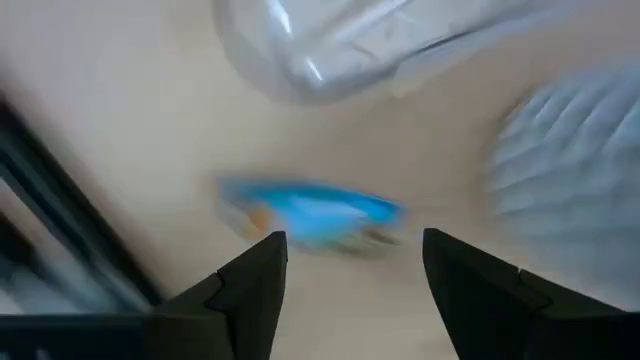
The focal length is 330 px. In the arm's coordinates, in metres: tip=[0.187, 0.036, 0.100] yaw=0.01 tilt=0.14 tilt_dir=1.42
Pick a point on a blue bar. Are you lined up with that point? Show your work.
Blue bar: pixel (311, 212)
Going straight down, the gripper lands at: (334, 176)
Error right in the image ~ -0.016 m
Error up in the image ~ -0.026 m
Image right, in the arm's axes = (cos(yaw), sin(yaw)) = (cos(0.01), sin(0.01)) = (1.000, 0.010)
Image up, in the arm's axes = (-sin(yaw), cos(yaw)) = (-0.010, 1.000)
Move = error right * image right + error up * image up = -0.016 * (1.000, 0.010) + (-0.026) * (-0.010, 1.000) = (-0.016, -0.026) m
Target = tip + move = (0.187, 0.036) + (-0.016, -0.026) = (0.171, 0.010) m
Distance to move = sqrt((-0.016)**2 + (-0.026)**2) = 0.031 m
Lined up (within 0.02 m)? 0.031 >= 0.02, so no
